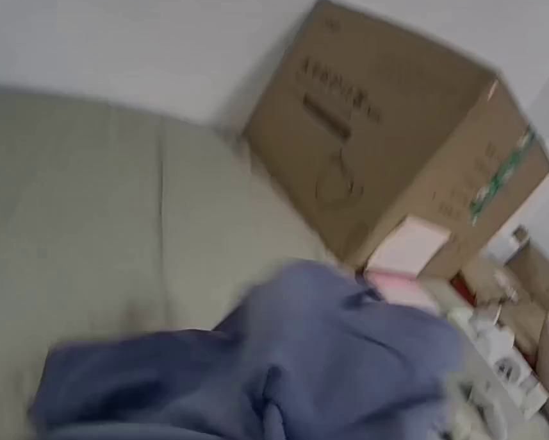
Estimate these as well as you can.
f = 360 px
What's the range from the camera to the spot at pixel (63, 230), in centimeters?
41.4 cm

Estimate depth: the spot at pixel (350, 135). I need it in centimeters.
77.7 cm

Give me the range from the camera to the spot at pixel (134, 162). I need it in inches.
25.4 in

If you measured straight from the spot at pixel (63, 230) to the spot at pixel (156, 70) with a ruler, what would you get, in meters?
0.617 m

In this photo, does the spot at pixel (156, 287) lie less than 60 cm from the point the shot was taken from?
yep

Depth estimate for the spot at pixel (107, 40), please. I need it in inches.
30.3 in

